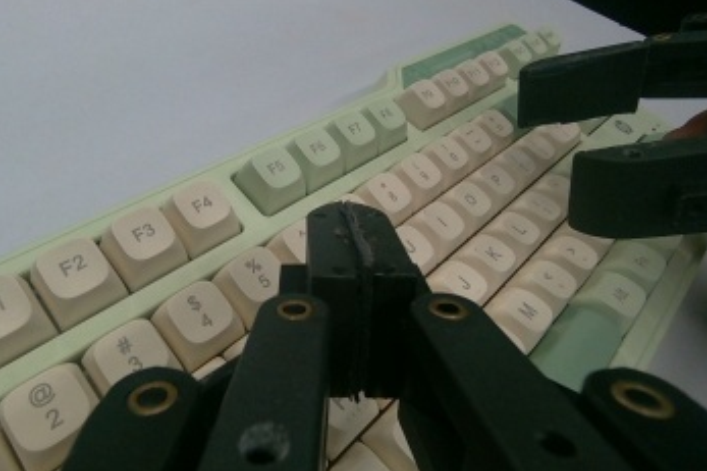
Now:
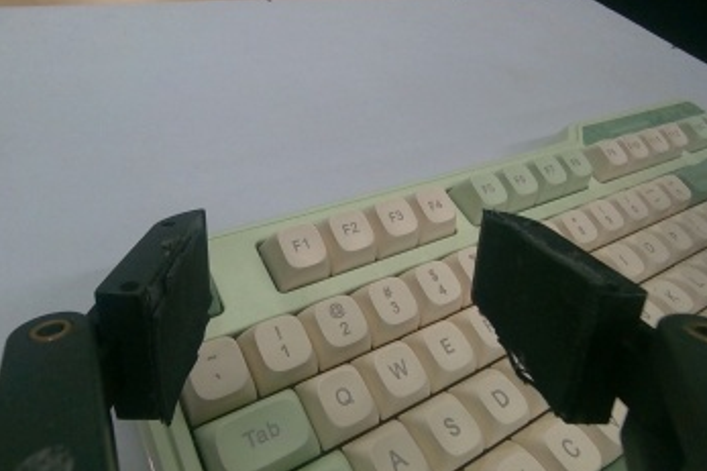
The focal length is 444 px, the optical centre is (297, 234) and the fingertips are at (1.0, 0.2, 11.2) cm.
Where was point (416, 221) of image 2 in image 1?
[173, 232]
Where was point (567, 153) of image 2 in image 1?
[377, 105]
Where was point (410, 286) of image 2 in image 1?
[161, 325]
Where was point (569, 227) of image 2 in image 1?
[377, 196]
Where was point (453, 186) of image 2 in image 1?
[238, 170]
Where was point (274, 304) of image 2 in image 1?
out of view
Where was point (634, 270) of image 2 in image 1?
[454, 231]
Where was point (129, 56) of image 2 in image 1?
out of view
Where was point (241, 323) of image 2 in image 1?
out of view
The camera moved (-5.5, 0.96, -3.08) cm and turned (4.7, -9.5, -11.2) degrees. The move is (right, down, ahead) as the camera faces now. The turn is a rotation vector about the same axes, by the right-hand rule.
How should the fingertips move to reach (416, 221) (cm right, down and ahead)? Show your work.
In image 1: (173, 232)
Lens distortion: small
Without the rotation = (173, 232) rotated by (-4.7, 9.5, 11.2) degrees = (248, 252)
Shift in x = 248 - 416 = -168 px
Pixels from centre = 248 - 297 = -49 px
Depth = (focal length · move right - pixels from centre · move ahead) / shift = (444 · (-5.5) - (-49) · (-3.08)) / (-168) = (-2442 - 150.92) / (-168) = -2592.92 / (-168) = 15.4 cm
Right of the camera = (x - centre x) · depth / focal length = (416 - 297) · 15.4 / 444 = 4.1 cm
Down from the camera = (y - centre y) · depth / focal length = (221 - 234) · 15.4 / 444 = -0.5 cm
Offset = (right, down, depth) - fingertips = (4.1, -0.5, 15.4) - (1.0, 0.2, 11.2) = (3.1, -0.7, 4.2) cm
Is that point where the fingertips would close? no
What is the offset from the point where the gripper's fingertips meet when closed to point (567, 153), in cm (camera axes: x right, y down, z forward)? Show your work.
In image 1: (377, 105)
Lens distortion: small
Without the rotation = (377, 105) rotated by (-4.7, 9.5, 11.2) degrees = (475, 164)
Shift in x = 475 - 567 = -92 px
Pixels from centre = 475 - 297 = 178 px
Depth = (focal length · move right - pixels from centre · move ahead) / shift = (444 · (-5.5) - 178 · (-3.08)) / (-92) = (-2442 - (-548.24)) / (-92) = -1893.76 / (-92) = 20.6 cm
Right of the camera = (x - centre x) · depth / focal length = (567 - 297) · 20.6 / 444 = 12.5 cm
Down from the camera = (y - centre y) · depth / focal length = (153 - 234) · 20.6 / 444 = -3.8 cm
Offset = (right, down, depth) - fingertips = (12.5, -3.8, 20.6) - (1.0, 0.2, 11.2) = (11.5, -4.0, 9.4) cm
Is that point where the fingertips would close? no
